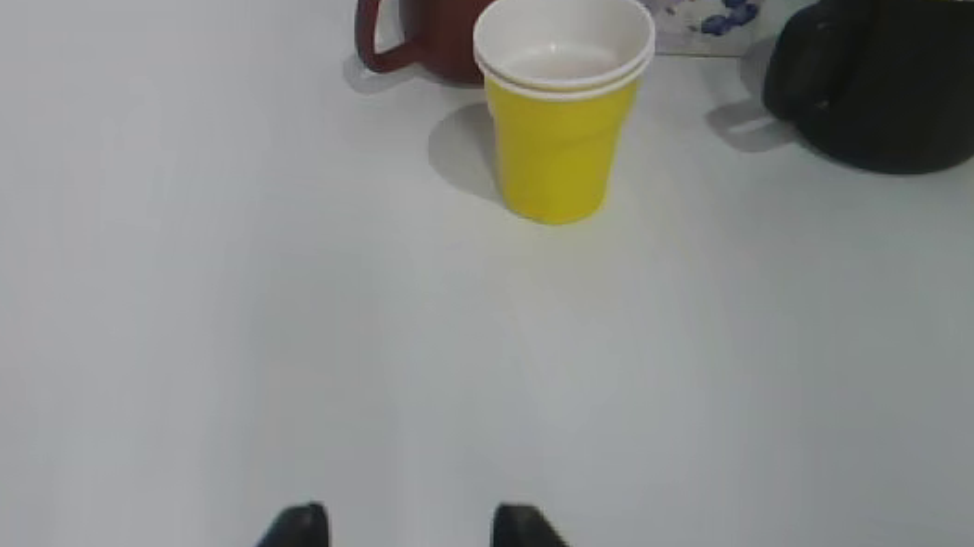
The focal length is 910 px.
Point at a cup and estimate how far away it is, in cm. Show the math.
Position in the image: (564, 99)
Edges: (488, 102), (633, 102)
Apparent size = 633 - 488 = 145 px
Physical size: about 5.7 cm
Depth = focal length * physical size / apparent size = 910 * 5.7 / 145 = 35.8 cm
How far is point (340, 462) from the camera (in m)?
0.33
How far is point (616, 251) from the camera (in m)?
0.39
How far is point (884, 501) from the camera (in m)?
0.30
